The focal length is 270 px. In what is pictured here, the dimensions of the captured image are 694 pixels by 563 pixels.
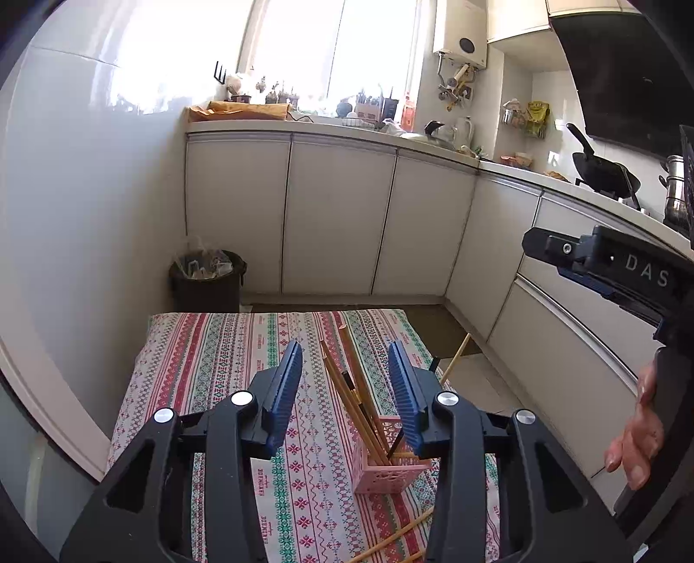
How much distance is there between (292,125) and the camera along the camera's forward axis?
2.589 ft

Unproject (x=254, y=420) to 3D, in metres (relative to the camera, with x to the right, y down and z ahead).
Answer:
(-0.029, 0.042, 0.072)

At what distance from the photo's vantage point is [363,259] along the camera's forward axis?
1.112 m

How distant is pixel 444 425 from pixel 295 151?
0.951 meters

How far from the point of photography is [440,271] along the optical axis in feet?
4.020

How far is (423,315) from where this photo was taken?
125.0 centimetres

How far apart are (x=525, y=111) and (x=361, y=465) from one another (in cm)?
169.8

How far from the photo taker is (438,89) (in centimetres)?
124.5

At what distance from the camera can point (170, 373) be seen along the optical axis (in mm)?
378

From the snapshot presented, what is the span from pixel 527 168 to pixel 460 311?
941 mm

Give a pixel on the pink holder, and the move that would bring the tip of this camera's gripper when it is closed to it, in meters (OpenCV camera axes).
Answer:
(381, 470), offset (0.036, 0.156, 0.094)

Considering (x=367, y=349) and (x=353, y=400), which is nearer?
(x=353, y=400)

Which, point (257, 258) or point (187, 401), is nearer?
point (187, 401)

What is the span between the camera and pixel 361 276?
1.151 m

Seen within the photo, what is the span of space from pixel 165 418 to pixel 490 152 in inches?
64.74

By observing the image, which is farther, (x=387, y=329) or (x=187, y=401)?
(x=387, y=329)

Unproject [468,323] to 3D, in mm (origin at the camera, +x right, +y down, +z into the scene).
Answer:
(564, 186, 1153)

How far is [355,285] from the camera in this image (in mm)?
1168
